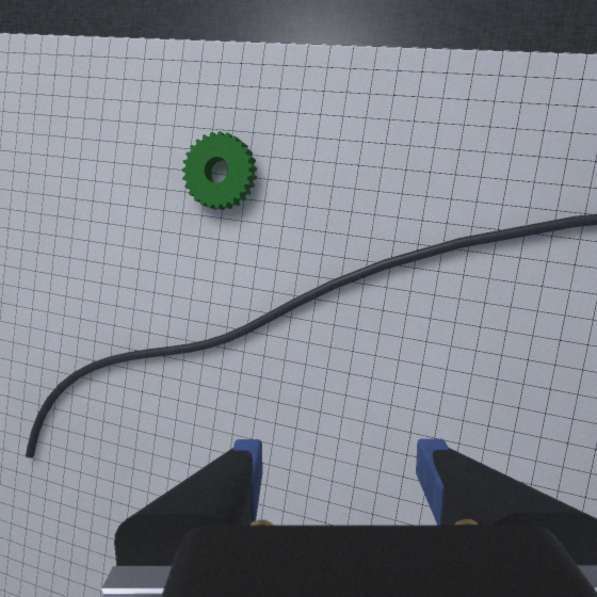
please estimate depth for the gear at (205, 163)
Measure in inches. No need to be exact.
10 in.
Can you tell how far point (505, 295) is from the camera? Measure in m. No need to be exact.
It's roughly 0.23 m from the lens.
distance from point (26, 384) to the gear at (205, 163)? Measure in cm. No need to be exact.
Roughly 19 cm.
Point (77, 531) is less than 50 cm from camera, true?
Yes.
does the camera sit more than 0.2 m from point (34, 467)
Yes.
